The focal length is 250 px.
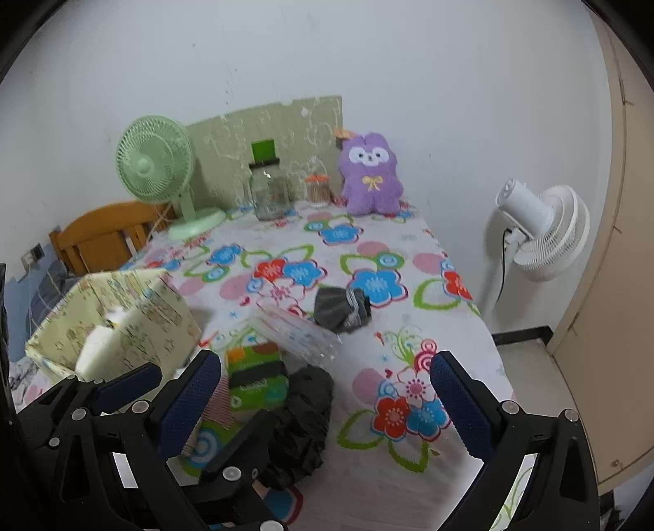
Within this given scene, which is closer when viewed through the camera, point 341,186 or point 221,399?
point 221,399

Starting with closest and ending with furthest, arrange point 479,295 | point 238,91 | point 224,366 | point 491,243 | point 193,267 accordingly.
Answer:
1. point 224,366
2. point 193,267
3. point 238,91
4. point 491,243
5. point 479,295

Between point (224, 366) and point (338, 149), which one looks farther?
point (338, 149)

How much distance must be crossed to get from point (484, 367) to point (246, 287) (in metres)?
0.33

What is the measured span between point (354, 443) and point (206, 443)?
12.8cm

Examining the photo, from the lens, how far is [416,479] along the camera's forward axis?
0.13 m

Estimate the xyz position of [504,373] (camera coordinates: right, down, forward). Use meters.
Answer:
(0.178, 0.105, 0.191)

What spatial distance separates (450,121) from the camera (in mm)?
546

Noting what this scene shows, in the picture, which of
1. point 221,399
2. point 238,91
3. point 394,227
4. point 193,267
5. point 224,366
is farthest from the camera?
point 238,91

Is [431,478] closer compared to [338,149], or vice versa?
[431,478]

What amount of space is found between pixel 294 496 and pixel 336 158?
0.68 metres

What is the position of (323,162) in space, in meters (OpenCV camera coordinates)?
(-0.009, -0.275, 0.641)

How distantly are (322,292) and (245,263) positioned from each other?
0.20 meters

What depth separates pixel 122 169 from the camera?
1.395 feet

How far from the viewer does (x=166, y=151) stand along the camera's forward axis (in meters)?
0.42

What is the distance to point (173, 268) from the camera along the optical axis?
0.44m

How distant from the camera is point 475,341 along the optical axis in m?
0.23

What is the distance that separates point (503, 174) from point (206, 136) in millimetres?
880

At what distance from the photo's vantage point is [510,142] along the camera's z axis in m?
0.54

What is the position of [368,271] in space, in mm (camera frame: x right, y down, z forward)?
(60, 9, 365)

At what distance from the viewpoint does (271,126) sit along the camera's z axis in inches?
23.30

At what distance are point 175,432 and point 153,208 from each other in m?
0.84

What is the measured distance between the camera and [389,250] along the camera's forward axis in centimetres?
41.2
